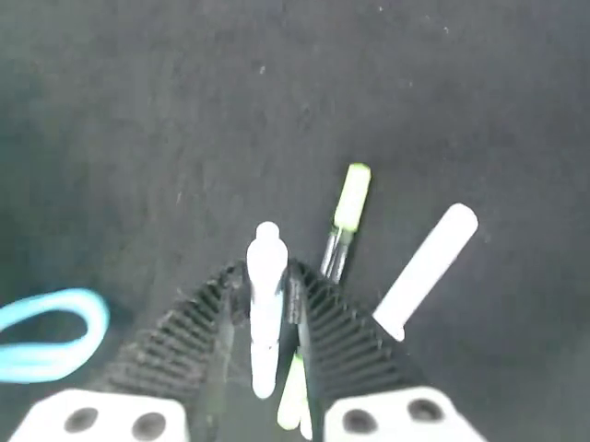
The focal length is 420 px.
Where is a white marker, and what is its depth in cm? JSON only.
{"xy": [445, 241], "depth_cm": 19.2}
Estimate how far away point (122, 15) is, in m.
0.160
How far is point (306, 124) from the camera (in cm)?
17.5
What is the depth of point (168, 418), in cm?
7.3
